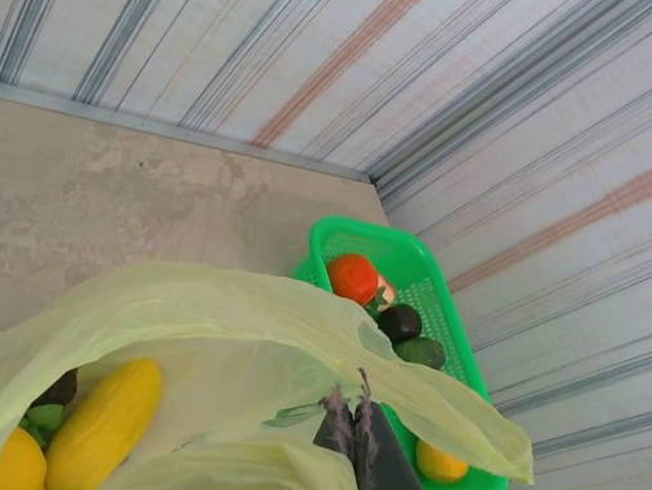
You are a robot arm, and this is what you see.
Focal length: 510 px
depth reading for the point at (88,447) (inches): 14.7
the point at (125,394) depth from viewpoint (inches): 16.2
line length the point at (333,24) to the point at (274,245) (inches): 11.5
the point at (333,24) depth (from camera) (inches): 24.7
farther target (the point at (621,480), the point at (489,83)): point at (489,83)
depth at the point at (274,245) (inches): 27.3
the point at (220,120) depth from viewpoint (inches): 28.5
